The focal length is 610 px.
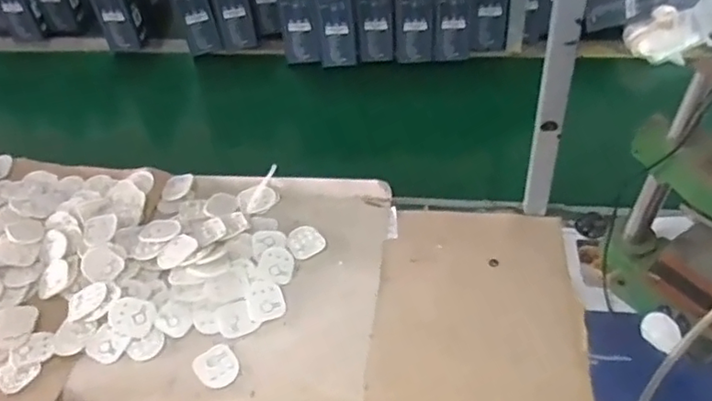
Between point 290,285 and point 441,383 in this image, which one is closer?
point 441,383

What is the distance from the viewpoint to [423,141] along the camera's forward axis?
146.4 cm

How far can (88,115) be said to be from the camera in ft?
5.111

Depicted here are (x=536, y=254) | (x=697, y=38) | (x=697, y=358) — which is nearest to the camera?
(x=697, y=358)

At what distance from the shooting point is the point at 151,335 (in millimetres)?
829

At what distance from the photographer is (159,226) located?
3.080ft

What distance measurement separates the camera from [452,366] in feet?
2.564

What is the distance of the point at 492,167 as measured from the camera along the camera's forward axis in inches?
58.08

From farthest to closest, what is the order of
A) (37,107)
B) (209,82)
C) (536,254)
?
(37,107) → (209,82) → (536,254)

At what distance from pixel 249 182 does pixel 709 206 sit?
0.661 m

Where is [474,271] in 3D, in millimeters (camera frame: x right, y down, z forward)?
(168, 100, 860)

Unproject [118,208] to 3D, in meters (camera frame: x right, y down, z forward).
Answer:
(-0.372, 0.013, 0.955)

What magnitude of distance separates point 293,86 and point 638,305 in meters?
0.868

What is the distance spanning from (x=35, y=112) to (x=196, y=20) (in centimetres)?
65.2

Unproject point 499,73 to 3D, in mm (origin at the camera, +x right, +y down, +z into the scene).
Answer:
(317, -280, 1330)

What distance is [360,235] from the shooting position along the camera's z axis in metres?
0.915

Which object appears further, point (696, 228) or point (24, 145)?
point (24, 145)

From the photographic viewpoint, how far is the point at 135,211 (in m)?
0.952

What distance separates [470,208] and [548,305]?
0.652 ft

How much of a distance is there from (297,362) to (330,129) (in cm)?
75.7

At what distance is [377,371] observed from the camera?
0.771m

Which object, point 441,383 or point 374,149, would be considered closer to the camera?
point 441,383

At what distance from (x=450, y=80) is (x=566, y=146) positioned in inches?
11.59
